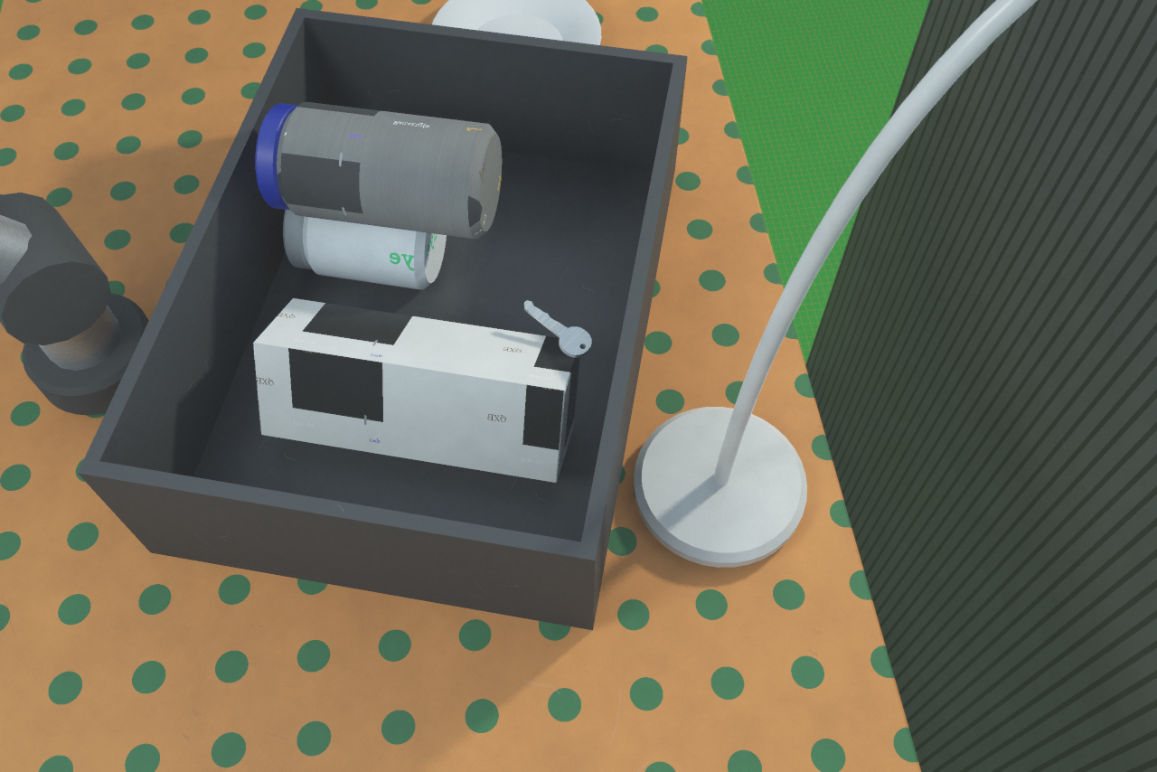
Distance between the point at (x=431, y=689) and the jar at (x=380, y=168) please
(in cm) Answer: 33.4
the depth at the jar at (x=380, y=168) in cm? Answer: 69.0
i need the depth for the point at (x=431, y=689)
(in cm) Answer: 66.3
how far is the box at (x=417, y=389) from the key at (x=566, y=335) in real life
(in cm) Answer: 10.3
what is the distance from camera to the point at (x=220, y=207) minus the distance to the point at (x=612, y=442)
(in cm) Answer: 9.7
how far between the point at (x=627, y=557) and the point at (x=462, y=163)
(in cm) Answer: 28.0
